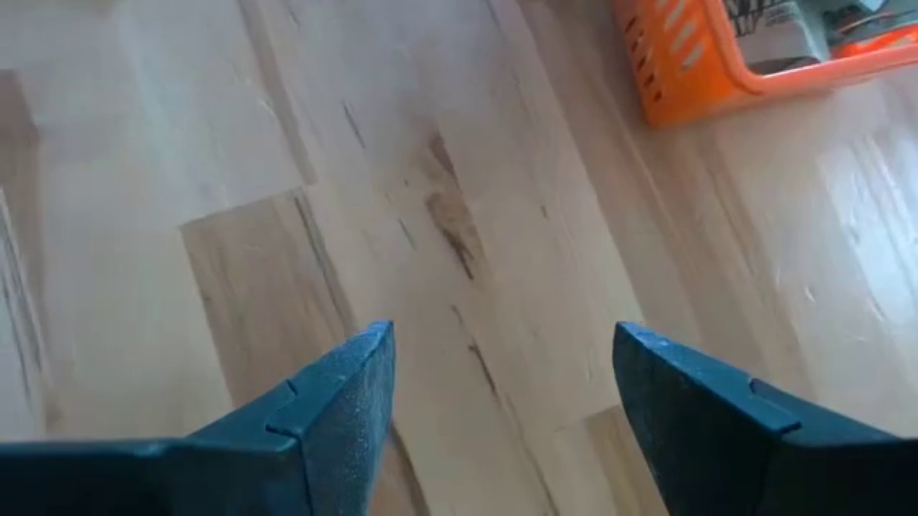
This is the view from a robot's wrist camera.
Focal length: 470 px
- Cam-frame TCP up/down to face the orange bin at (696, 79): up
- left/right shift for the orange bin: right: 52 mm
- the orange bin forward offset from the gripper tips along the gripper's axis: 40 mm
